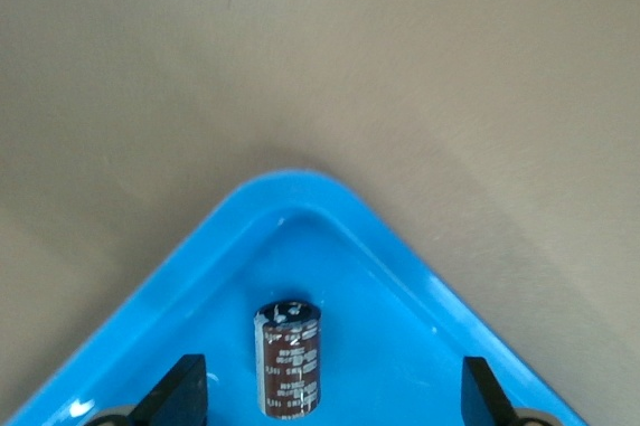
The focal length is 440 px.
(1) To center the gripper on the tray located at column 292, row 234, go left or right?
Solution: Left.
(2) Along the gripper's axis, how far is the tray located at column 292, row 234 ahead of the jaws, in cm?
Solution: About 3.9 centimetres.
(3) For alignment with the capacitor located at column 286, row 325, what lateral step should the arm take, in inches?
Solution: Left 0.8 inches.
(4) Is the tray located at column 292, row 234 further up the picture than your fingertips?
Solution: Yes.
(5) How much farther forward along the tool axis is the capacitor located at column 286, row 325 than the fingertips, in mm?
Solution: About 15 millimetres.
